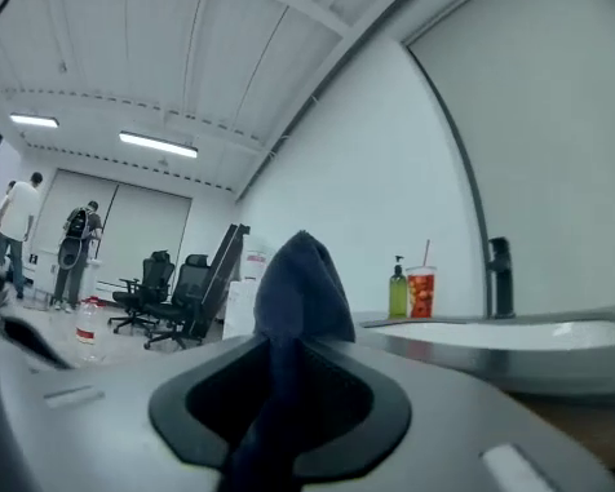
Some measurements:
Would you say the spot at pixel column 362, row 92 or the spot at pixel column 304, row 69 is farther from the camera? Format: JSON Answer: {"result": "spot at pixel column 304, row 69"}
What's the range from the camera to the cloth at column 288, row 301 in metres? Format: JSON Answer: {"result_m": 0.11}
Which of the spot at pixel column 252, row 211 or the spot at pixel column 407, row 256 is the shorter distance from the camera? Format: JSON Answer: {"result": "spot at pixel column 407, row 256"}
